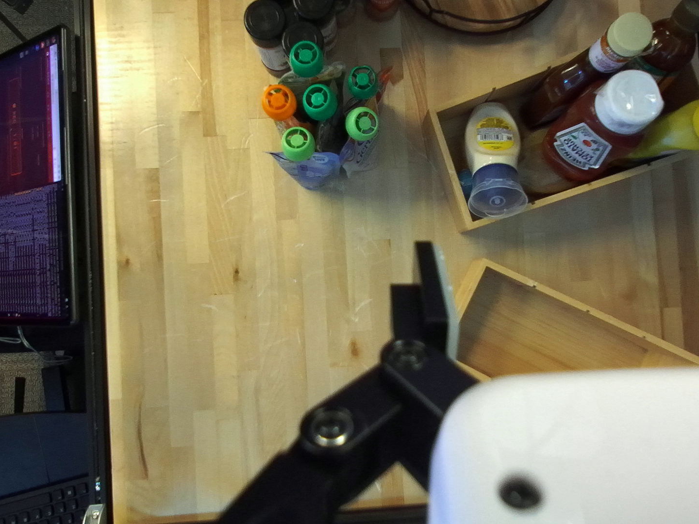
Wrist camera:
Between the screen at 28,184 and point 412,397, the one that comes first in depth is point 412,397.
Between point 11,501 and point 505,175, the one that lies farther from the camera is point 11,501.
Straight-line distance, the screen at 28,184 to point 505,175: 59 centimeters.
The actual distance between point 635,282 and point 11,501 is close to 97 centimeters.
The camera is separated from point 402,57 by 64 centimeters.
